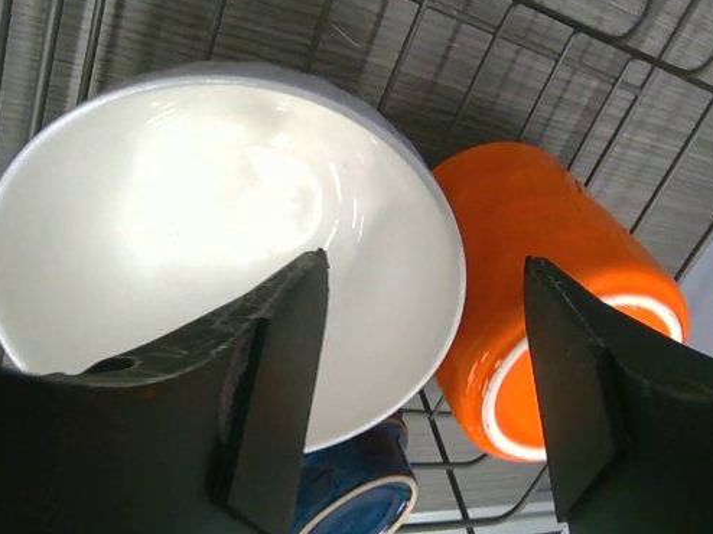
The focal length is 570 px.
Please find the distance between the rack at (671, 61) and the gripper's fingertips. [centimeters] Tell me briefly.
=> Approximately 17.8 cm.
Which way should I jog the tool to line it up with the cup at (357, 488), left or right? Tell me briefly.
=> Should be left.
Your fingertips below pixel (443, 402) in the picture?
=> No.
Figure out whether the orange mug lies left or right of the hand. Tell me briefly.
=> Going by the photo, right.
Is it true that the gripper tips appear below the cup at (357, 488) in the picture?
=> No.
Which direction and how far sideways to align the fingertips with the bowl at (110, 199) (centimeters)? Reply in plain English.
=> 8.7 cm to the left to line up with the bowl at (110, 199).
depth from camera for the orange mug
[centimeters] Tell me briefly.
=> Maybe 18.7 cm.
